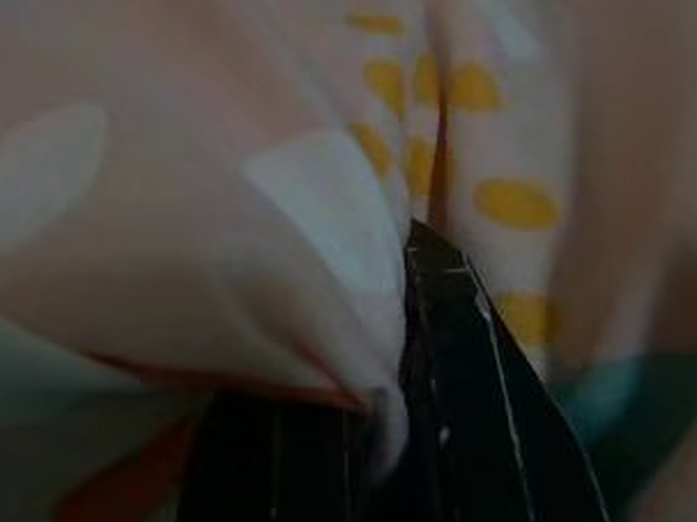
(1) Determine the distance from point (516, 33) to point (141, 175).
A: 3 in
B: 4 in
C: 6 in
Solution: A
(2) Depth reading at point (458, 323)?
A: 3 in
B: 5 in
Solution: A
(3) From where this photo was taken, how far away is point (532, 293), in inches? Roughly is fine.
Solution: 4 in
